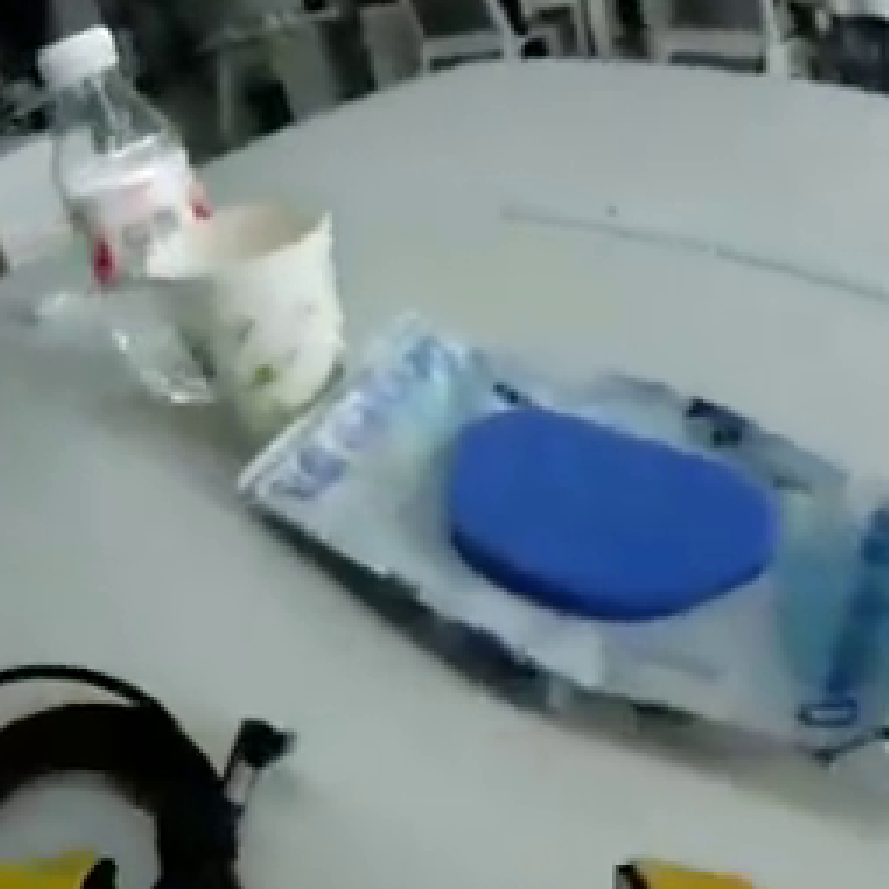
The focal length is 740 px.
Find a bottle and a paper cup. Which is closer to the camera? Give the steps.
Bottle: at (127, 187), depth ≈ 26.3 cm
Paper cup: at (246, 281), depth ≈ 23.5 cm
Compare the depths: 23.5 < 26.3
Answer: paper cup
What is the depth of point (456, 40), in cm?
247.1
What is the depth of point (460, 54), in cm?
251.8
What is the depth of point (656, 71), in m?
0.722
